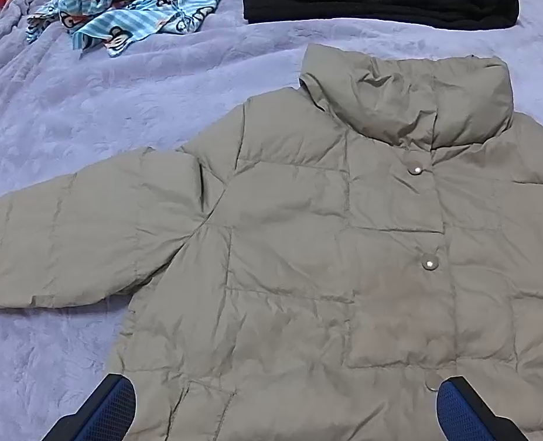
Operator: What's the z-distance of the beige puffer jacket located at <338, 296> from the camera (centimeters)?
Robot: 28.1 cm.
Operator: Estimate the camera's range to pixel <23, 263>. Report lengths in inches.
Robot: 13.1 in.
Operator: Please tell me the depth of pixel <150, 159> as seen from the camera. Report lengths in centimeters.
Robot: 36.6 cm.
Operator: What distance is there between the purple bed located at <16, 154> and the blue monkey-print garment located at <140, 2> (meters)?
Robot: 0.371 m.
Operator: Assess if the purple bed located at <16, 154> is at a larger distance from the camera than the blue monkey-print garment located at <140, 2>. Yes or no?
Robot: No.
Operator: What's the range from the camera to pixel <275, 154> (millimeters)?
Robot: 347 mm.
